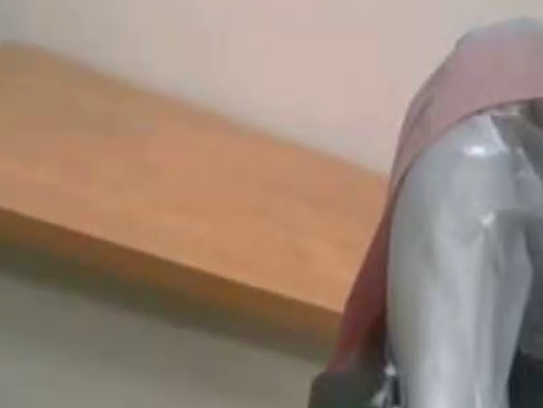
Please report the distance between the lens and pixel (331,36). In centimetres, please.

~64.4 cm

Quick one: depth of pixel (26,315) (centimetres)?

~36.4 cm

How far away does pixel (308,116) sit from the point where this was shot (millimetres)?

~661 mm

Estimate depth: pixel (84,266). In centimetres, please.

~35.4 cm

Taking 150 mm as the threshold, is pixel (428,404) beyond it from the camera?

No

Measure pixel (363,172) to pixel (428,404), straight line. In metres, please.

~0.542 m

